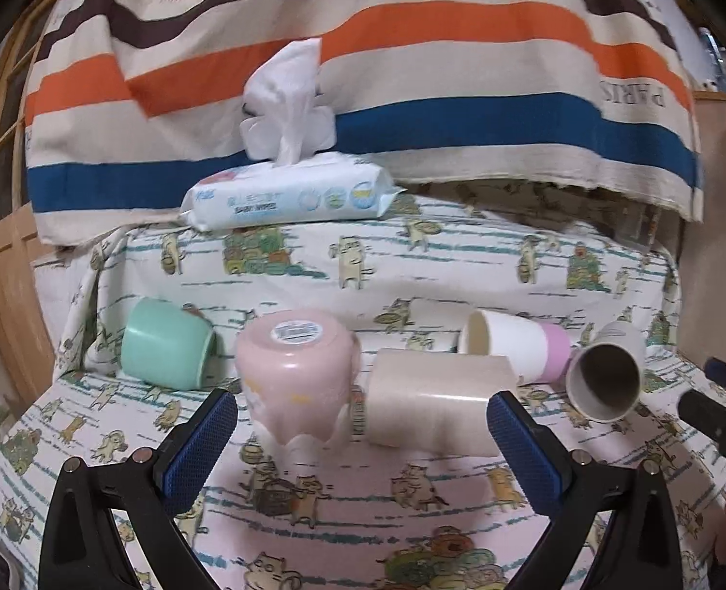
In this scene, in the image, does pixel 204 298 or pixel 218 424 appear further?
pixel 204 298

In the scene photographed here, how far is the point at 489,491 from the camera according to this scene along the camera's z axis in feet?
0.523

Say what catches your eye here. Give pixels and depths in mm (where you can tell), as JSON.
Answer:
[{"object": "grey-white cup", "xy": [606, 375], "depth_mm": 255}, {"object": "beige cup", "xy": [434, 401], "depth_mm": 178}, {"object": "mint cup", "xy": [166, 350], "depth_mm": 240}, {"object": "pink band", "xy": [558, 352]}, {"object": "striped hanging cloth", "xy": [410, 80], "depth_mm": 275}, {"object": "pink cup", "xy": [297, 375], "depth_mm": 164}]

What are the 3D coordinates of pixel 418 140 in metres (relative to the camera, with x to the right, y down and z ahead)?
(0.066, -0.184, 0.317)

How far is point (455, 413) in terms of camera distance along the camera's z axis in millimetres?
174

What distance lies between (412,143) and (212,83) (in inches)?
9.79

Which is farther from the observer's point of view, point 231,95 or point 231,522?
point 231,95

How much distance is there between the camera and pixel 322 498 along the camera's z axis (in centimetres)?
16.0

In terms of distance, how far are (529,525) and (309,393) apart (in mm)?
171

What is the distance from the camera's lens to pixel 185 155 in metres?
0.288

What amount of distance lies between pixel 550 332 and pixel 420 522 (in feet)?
0.703

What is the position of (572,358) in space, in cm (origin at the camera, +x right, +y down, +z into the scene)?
(21.3, 6.2, 24.2)

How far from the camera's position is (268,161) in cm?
31.4

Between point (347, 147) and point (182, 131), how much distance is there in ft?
0.679

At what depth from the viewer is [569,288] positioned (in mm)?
305

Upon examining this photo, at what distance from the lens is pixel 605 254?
300mm

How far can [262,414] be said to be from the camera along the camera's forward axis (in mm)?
174

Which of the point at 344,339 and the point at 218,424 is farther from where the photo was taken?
the point at 344,339
